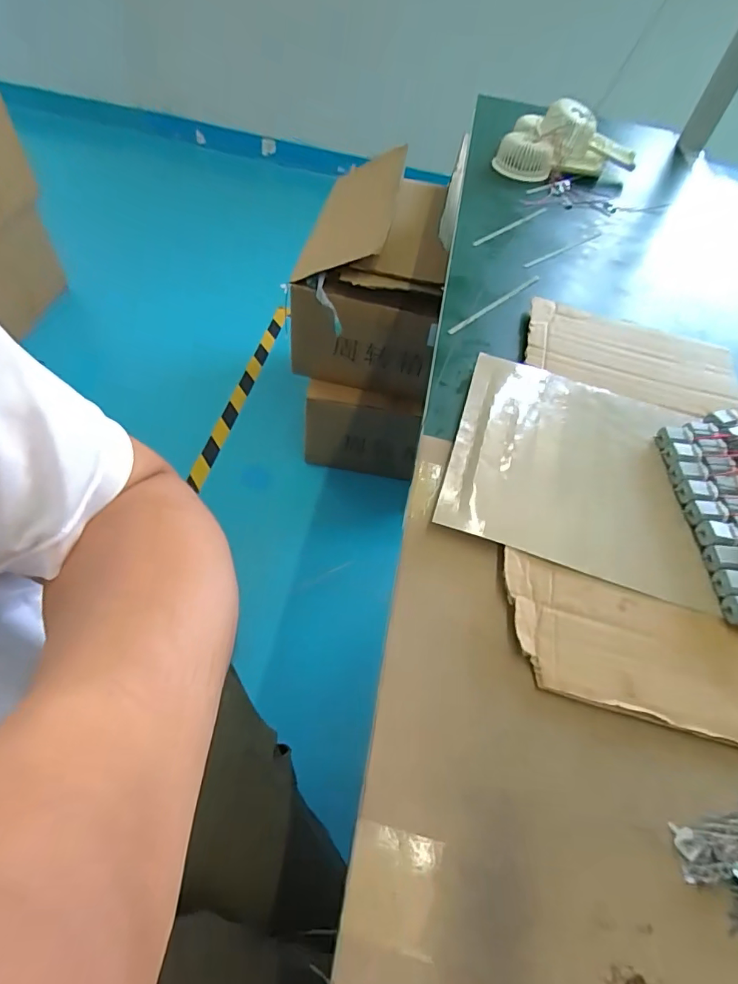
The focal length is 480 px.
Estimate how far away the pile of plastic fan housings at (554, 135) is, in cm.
74.8
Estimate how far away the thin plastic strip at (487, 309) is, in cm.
53.4
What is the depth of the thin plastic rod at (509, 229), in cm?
65.0
